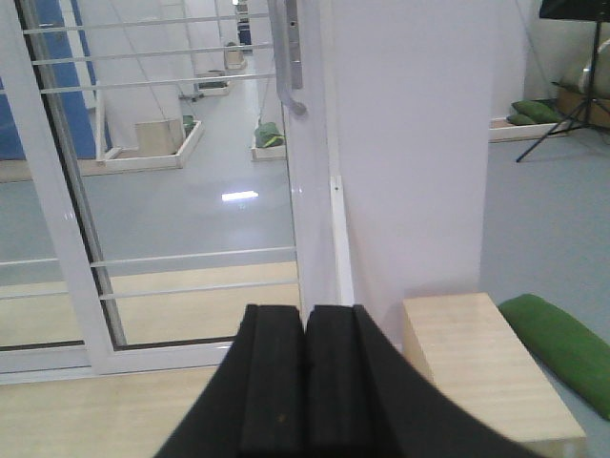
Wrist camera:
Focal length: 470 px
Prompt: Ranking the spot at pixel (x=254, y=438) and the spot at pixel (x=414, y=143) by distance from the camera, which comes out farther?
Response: spot at pixel (x=414, y=143)

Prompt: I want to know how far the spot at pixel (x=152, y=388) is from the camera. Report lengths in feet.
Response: 4

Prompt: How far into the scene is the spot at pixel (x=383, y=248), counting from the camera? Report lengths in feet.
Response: 4

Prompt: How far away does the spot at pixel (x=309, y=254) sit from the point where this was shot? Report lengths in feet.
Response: 4

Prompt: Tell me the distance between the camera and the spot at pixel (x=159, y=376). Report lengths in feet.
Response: 5

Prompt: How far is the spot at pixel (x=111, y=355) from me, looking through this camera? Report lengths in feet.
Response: 5

